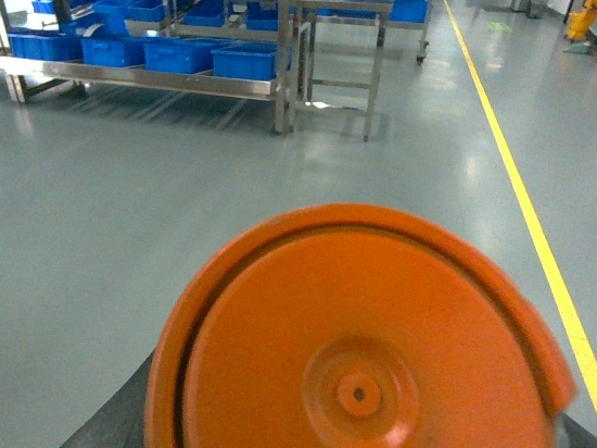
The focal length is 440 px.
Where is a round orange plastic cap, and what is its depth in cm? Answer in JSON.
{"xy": [358, 334], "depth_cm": 7.7}
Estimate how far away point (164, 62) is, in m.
2.61
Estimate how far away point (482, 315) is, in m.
0.07
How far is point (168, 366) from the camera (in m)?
0.07
